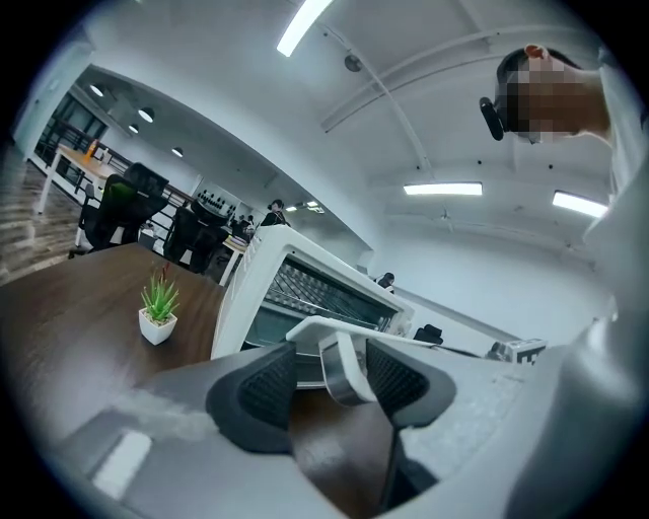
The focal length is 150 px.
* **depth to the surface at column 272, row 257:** 0.2m.
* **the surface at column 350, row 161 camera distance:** 2.7m.
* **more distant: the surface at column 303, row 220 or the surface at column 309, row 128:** The surface at column 303, row 220.
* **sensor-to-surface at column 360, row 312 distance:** 0.4m.
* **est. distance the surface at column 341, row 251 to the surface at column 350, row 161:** 2.4m.
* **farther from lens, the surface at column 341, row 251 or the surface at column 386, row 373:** The surface at column 341, row 251.
